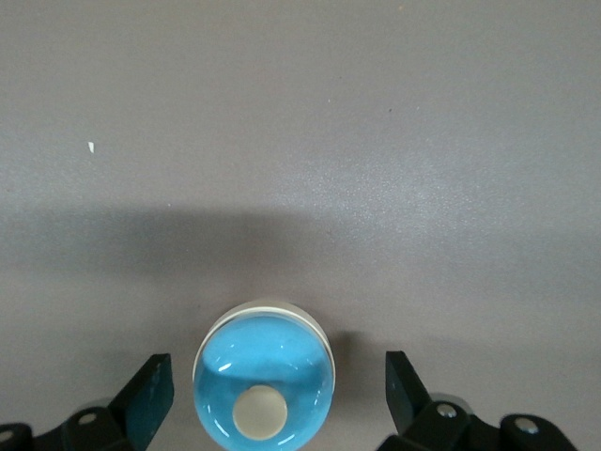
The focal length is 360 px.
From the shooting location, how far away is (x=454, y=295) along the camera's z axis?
0.172 metres

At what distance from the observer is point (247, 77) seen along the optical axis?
17.0cm

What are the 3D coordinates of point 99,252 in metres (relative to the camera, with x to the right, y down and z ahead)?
(-0.096, 0.012, 0.170)

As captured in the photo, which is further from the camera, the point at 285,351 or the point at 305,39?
the point at 305,39

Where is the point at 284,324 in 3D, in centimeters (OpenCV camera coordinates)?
(-0.8, 3.9, 14.7)

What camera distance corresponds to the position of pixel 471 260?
0.172 m

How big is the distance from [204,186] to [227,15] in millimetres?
81

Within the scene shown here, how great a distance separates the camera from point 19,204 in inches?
6.68

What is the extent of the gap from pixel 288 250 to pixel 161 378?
7.5 centimetres

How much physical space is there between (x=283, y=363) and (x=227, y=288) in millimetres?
50

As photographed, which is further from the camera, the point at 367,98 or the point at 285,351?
the point at 367,98

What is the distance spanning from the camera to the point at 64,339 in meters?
0.171

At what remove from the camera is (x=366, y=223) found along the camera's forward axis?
0.171 meters

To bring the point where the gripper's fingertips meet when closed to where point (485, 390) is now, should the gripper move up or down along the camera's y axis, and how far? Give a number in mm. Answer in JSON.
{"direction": "down", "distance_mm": 19}

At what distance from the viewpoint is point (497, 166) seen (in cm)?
17.1

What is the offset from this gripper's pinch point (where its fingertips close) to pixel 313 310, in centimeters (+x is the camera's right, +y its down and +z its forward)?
(1.6, -2.0, 0.8)

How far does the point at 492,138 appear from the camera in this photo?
171 mm

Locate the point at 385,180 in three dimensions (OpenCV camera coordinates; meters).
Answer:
(0.039, -0.022, 0.171)

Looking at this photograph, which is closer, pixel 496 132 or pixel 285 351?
pixel 285 351

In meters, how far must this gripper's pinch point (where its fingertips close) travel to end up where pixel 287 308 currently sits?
0.023

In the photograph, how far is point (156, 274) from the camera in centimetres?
17.1

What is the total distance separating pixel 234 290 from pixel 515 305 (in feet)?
0.440

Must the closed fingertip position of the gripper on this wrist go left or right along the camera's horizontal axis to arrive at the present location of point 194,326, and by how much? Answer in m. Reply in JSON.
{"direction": "left", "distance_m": 0.040}

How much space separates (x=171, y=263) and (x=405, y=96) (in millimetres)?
135
